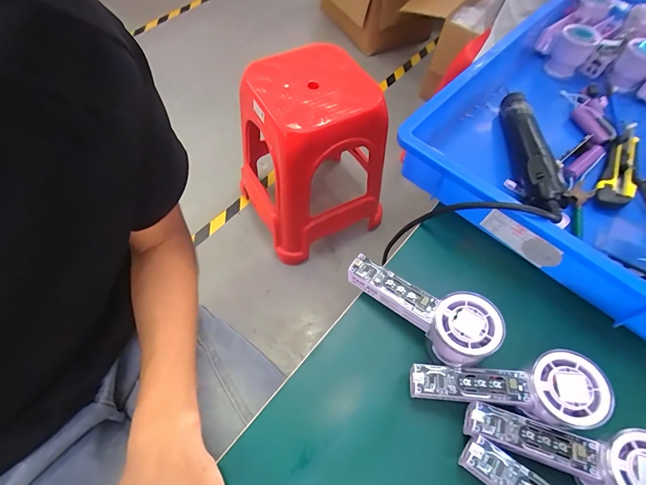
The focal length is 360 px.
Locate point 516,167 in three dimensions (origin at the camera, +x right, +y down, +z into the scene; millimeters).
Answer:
(254, -99, 467)

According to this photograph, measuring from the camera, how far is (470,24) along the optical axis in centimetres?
160.9

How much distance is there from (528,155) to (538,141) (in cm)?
2.0

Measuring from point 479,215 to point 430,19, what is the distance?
5.566 feet

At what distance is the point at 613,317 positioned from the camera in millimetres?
364

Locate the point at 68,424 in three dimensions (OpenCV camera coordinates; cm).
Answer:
(-27.5, 19.6, 38.5)

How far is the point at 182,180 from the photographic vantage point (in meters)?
0.41

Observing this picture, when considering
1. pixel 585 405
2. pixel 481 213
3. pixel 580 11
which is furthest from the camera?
pixel 580 11

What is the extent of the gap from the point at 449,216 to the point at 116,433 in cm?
48.5

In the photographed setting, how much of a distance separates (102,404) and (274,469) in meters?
0.20

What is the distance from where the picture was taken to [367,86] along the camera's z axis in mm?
993

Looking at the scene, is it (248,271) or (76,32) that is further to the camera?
(248,271)

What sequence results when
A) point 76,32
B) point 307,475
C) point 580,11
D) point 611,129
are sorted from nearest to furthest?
1. point 76,32
2. point 307,475
3. point 611,129
4. point 580,11

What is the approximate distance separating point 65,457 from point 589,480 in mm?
500

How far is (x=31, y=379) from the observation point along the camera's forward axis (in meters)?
0.34

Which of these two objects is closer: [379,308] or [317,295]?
[379,308]

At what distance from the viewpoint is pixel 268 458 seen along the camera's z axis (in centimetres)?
37.1

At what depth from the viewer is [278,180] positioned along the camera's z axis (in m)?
1.00

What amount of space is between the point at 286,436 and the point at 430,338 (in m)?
0.19

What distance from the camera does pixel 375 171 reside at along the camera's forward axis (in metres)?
1.23

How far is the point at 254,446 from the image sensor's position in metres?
0.38

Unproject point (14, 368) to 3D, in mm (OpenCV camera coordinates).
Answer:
(-273, 111, 316)

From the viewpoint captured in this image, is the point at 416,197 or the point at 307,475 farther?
the point at 416,197
